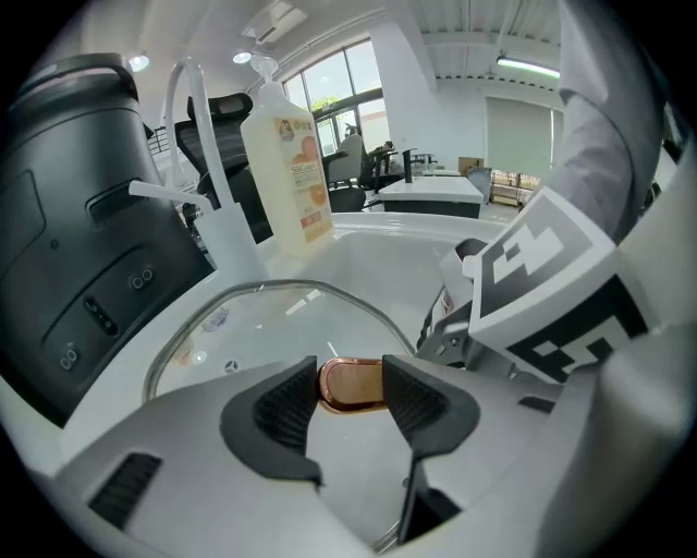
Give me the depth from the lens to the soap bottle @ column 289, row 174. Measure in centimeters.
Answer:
It's 18.9 cm away.
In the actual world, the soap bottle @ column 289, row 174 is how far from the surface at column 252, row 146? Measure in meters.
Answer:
My estimate is 0.070 m.
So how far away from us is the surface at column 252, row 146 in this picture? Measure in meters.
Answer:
About 0.167 m from the camera.
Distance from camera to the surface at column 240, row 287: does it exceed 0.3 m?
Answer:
No
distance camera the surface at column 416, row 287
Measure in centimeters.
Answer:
It's roughly 28.0 cm from the lens.
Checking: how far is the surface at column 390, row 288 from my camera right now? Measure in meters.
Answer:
Maybe 0.305 m.
